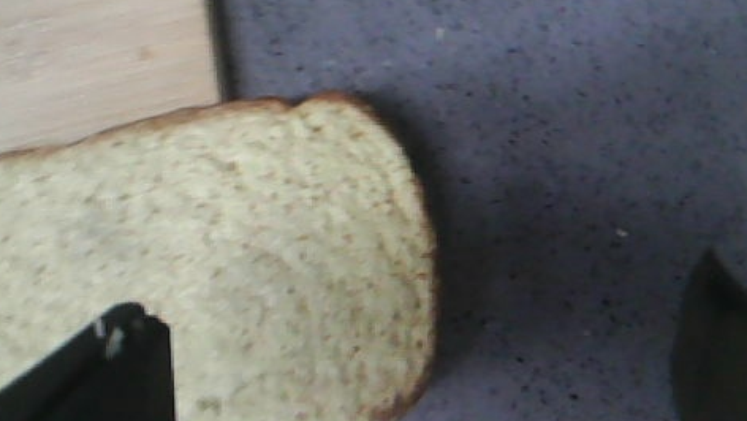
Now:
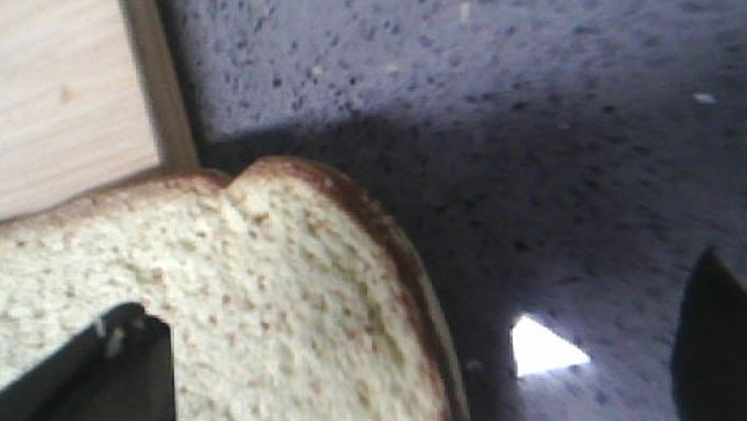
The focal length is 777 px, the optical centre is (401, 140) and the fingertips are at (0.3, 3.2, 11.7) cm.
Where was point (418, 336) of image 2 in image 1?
[421, 204]
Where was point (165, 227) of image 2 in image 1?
[246, 131]
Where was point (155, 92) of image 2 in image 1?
[218, 60]
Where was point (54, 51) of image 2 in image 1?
[139, 22]
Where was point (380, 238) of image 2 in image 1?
[401, 142]
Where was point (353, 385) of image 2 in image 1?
[374, 236]
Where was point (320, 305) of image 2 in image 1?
[354, 186]
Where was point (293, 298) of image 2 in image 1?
[336, 180]
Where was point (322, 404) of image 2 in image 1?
[351, 249]
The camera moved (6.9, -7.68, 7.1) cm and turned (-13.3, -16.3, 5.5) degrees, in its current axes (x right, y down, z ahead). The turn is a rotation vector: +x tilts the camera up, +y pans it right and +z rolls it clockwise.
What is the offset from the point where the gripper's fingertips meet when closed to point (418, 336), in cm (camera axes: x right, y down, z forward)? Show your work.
Match in image 1: (421, 204)
Lens distortion: small
Without the rotation = (421, 204) rotated by (13.3, 16.3, -5.5) degrees = (649, 7)
Parallax in y = 7 - 336 = -329 px
Pixels from centre = 7 - 140 = -133 px
Depth = (focal length × move down - pixels from centre × move ahead) / parallax = (777 × (-7.68) - (-133) × 7.1) / (-329) = (-5967.36 - (-944.3)) / (-329) = -5023.06 / (-329) = 15.3 cm
Right of the camera = (x - centre x) × depth / focal length = (418 - 401) × 15.3 / 777 = 0.3 cm
Down from the camera = (y - centre y) × depth / focal length = (336 - 140) × 15.3 / 777 = 3.9 cm
From the fingertips = (right, down, depth) - fingertips = (0.3, 3.9, 15.3) - (0.3, 3.2, 11.7) = (0.0, 0.7, 3.6) cm
Between the fingers? no
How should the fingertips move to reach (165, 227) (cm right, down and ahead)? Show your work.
Match in image 1: (246, 131)
Lens distortion: small
Without the rotation = (246, 131) rotated by (13.3, 16.3, -5.5) degrees = (460, -48)
Parallax in x = 460 - 165 = 295 px
Pixels from centre = 460 - 401 = 59 px
Depth = (focal length × move right - pixels from centre × move ahead) / parallax = (777 × 6.9 - 59 × 7.1) / 295 = (5361.3 - 418.9) / 295 = 4942.4 / 295 = 16.8 cm
Right of the camera = (x - centre x) × depth / focal length = (165 - 401) × 16.8 / 777 = -5.1 cm
Down from the camera = (y - centre y) × depth / focal length = (227 - 140) × 16.8 / 777 = 1.9 cm
From the fingertips = (right, down, depth) - fingertips = (-5.1, 1.9, 16.8) - (0.3, 3.2, 11.7) = (-5.4, -1.3, 5.1) cm
Between the fingers? no
